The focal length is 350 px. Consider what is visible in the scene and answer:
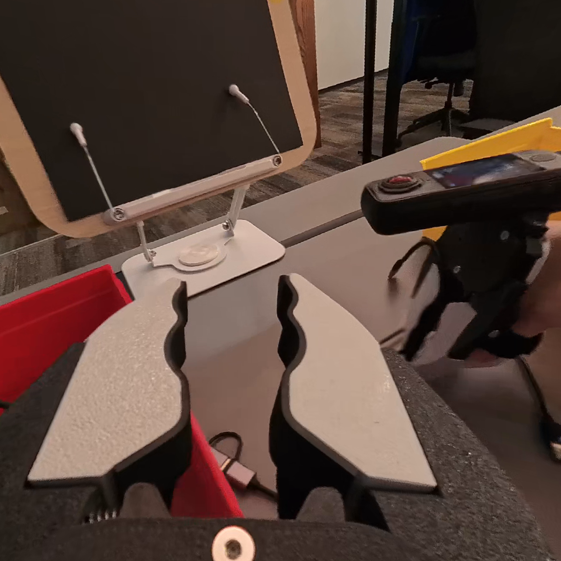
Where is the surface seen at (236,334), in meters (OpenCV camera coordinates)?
(-0.052, 0.063, 0.392)

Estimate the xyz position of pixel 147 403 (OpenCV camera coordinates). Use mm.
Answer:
(-29, 27, 71)

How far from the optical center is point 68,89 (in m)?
0.330

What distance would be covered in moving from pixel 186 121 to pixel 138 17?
0.341 feet

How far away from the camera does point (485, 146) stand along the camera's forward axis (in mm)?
505

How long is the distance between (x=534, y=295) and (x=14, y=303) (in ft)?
1.385

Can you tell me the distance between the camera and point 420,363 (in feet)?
0.981

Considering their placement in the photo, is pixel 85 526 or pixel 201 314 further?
pixel 201 314

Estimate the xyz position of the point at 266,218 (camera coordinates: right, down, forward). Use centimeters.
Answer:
(-2.9, -10.5, 62.2)

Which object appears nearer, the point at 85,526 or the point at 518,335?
the point at 85,526

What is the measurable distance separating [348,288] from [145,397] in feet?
1.269

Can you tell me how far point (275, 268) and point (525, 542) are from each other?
443 millimetres

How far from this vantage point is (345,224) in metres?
0.574

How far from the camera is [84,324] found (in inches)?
13.50

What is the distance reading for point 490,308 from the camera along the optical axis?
9.64 inches

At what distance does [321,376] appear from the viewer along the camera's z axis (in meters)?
0.084

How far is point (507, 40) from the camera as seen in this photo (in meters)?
1.256

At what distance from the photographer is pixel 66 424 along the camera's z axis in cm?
6.4

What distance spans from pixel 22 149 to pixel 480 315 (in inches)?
16.27

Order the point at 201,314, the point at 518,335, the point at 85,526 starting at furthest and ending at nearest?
the point at 201,314, the point at 518,335, the point at 85,526

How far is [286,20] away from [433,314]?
364mm

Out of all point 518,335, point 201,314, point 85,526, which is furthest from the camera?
point 201,314
